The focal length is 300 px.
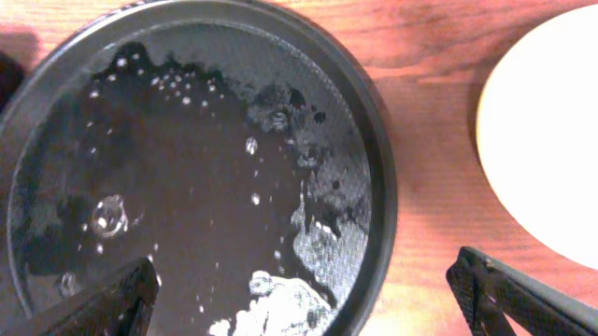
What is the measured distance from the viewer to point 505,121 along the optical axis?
218mm

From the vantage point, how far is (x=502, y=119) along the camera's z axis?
0.217 m

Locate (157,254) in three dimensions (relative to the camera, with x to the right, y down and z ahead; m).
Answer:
(-0.116, 0.073, 0.251)

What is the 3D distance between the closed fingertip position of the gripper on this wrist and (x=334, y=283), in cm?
14.8

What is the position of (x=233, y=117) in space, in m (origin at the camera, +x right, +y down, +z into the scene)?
(-0.054, -0.043, 0.260)

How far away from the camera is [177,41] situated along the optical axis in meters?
0.282

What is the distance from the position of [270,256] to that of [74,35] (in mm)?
277

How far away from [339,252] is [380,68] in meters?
0.153

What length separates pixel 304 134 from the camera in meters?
0.249

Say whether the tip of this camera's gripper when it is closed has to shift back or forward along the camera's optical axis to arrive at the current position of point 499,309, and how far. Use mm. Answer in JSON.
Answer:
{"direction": "back", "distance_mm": 28}

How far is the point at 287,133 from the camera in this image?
251mm

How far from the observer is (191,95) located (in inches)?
10.65

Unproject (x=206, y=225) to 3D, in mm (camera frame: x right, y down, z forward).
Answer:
(-73, 48, 247)

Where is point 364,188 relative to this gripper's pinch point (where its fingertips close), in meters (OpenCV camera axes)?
(0.053, -0.018, 0.141)

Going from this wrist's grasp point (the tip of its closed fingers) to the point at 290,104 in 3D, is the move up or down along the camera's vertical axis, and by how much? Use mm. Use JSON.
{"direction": "up", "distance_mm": 87}

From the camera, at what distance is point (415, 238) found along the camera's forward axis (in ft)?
0.751

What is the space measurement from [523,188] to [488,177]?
0.028 meters

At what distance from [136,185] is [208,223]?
7.7cm

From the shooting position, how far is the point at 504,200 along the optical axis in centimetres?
21.1

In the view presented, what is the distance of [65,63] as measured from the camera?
28.8 centimetres

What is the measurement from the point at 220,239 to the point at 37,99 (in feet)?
0.745

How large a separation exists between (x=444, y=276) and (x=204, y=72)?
0.259m
